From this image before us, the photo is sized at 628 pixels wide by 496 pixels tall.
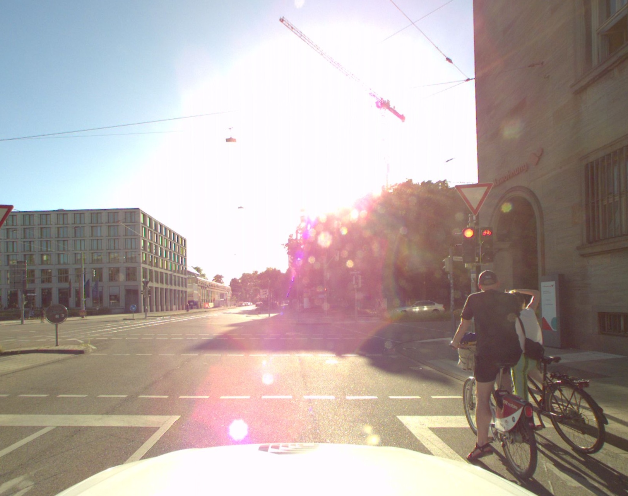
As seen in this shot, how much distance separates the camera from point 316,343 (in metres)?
14.0

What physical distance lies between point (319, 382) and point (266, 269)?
229 feet

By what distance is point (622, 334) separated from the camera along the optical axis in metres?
9.02

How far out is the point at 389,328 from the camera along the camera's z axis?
20.4 m

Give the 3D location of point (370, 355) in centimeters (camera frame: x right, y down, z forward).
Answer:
(165, 320, 1114)

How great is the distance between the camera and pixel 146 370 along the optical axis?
8174 millimetres

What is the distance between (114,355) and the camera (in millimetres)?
10433

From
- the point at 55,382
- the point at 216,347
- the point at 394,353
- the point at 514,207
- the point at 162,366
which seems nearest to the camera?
the point at 55,382

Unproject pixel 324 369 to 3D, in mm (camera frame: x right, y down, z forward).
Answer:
(222, 2846, 8635)

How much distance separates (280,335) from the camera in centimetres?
1723

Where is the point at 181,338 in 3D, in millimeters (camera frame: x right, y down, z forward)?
(-5997, 3957, 15947)

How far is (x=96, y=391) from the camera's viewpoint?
605cm

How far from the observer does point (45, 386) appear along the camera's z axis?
638 cm

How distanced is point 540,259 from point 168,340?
13.4m

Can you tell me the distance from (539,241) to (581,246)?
1708 mm

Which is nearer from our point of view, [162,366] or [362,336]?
[162,366]

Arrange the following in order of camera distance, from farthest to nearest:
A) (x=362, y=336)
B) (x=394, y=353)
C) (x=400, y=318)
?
1. (x=400, y=318)
2. (x=362, y=336)
3. (x=394, y=353)

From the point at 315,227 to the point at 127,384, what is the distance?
44.1 m

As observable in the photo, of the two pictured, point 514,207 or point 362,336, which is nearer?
point 514,207

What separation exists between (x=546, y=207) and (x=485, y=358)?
951 centimetres

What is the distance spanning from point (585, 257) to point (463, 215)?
1546 inches

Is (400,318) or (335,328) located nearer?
(335,328)

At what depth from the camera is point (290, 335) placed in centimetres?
1734
